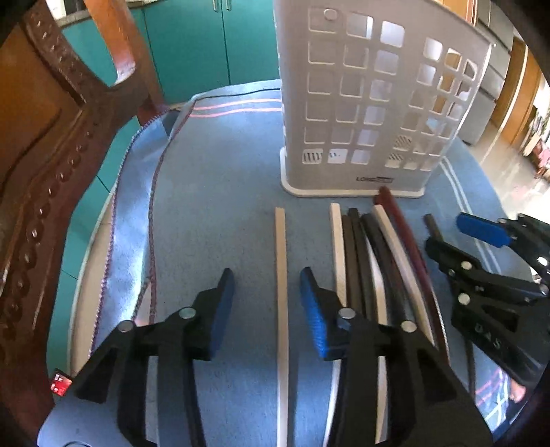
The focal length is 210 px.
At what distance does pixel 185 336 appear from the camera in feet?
0.219

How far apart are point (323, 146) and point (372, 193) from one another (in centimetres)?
6.3

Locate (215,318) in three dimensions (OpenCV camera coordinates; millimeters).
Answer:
(-21, 40, 80)

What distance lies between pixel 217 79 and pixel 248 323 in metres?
1.251

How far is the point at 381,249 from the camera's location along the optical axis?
127mm

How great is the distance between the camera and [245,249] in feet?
0.440

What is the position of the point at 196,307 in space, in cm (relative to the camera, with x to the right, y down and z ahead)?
(-3.1, 3.8, 8.6)

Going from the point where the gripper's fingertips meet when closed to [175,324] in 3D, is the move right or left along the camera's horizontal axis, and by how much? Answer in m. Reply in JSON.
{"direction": "left", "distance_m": 0.035}

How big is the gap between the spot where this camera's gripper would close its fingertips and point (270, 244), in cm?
2.1

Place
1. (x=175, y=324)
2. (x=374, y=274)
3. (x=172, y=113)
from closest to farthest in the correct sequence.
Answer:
(x=175, y=324)
(x=374, y=274)
(x=172, y=113)

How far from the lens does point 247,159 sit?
17.6 cm

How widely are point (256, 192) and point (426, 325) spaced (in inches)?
6.17

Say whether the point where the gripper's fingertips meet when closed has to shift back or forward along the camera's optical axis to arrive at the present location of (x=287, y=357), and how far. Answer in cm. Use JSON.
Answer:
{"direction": "back", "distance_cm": 3.2}

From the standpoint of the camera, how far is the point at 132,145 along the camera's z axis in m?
0.178

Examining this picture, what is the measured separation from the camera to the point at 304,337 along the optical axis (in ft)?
0.344

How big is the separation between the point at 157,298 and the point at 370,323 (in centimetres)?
11.3

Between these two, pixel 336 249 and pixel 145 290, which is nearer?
pixel 145 290

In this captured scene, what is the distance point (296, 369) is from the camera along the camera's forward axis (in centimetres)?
9.5

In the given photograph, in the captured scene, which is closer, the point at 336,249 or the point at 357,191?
the point at 336,249

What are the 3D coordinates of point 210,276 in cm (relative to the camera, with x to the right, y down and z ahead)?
(-3.4, 3.3, 12.2)

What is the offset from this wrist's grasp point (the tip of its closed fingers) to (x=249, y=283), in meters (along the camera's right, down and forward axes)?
(-0.010, 0.002, -0.008)

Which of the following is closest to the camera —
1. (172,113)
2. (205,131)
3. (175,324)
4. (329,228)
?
(175,324)

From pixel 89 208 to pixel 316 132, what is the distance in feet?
2.651

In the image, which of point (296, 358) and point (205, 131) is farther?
point (205, 131)

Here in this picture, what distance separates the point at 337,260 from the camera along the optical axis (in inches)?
5.01

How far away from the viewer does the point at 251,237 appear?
139 millimetres

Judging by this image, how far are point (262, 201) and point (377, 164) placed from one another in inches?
3.51
